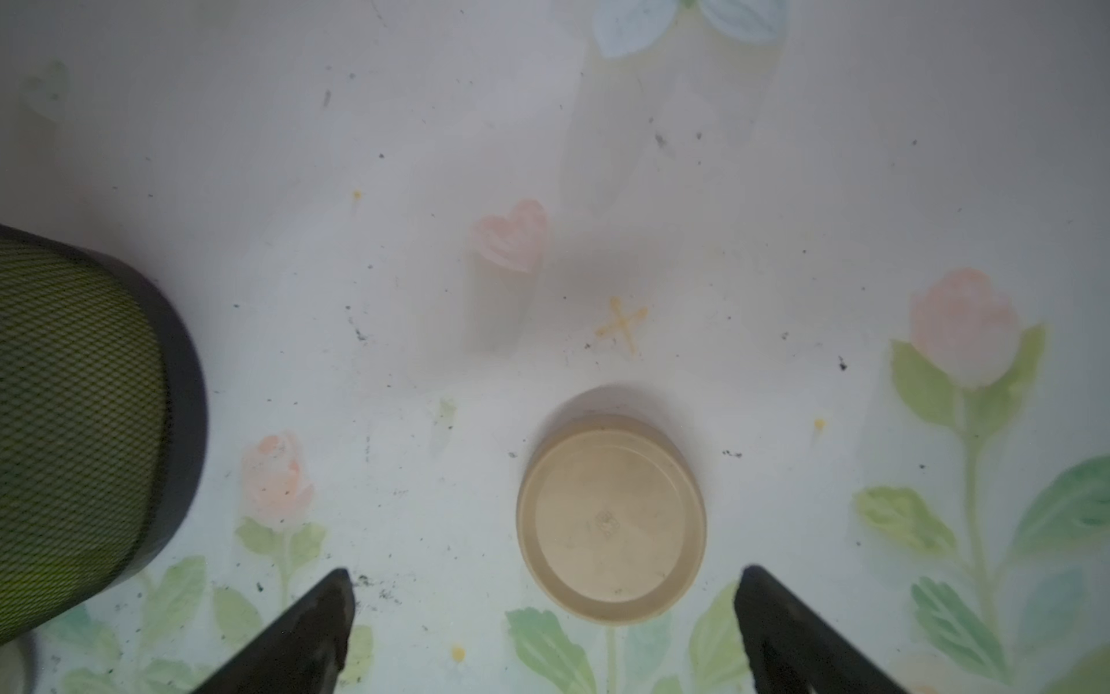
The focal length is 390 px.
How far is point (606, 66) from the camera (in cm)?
18.3
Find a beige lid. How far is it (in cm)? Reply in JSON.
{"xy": [610, 509], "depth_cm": 17.7}
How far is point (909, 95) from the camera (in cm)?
16.9
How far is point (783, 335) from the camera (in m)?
0.176
